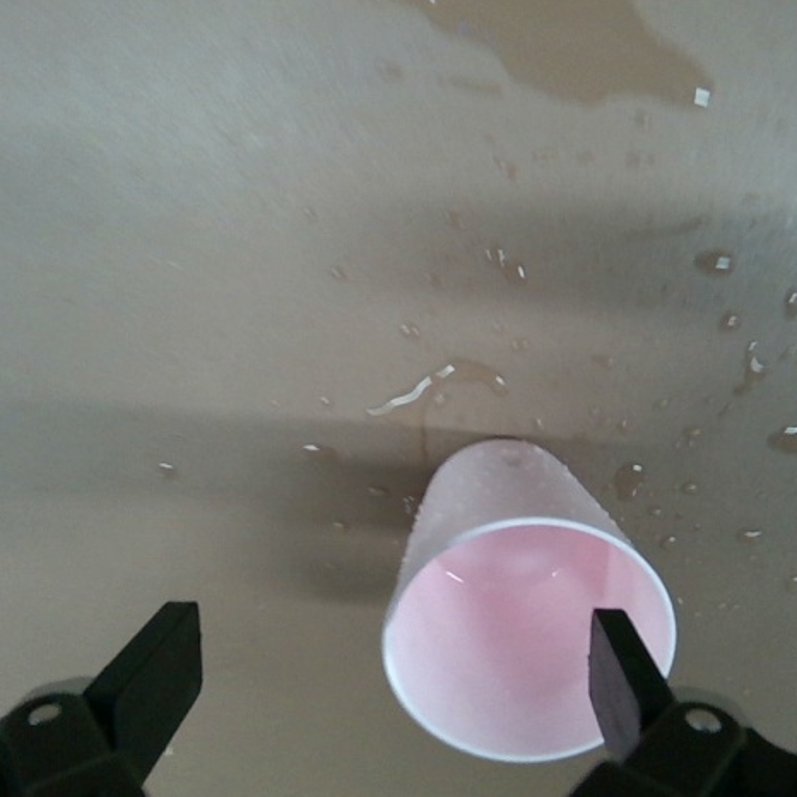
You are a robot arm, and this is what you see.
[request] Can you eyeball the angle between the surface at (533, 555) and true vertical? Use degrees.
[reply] 72 deg
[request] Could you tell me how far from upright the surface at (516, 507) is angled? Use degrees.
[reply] 8 deg
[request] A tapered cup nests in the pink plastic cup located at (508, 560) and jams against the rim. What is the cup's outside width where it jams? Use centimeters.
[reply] 7.3 centimetres
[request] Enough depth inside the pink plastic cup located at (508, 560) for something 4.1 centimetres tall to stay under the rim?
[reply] Yes
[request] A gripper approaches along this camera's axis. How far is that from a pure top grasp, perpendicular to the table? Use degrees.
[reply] 18 deg
